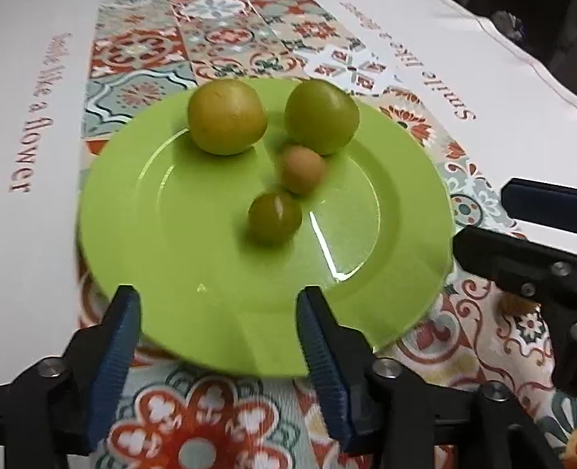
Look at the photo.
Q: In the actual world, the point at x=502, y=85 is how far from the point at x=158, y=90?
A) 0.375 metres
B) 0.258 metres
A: A)
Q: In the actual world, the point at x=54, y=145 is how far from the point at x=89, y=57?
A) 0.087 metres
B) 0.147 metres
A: B)
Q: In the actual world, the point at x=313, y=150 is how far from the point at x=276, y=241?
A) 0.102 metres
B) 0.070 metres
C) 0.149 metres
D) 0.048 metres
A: B)
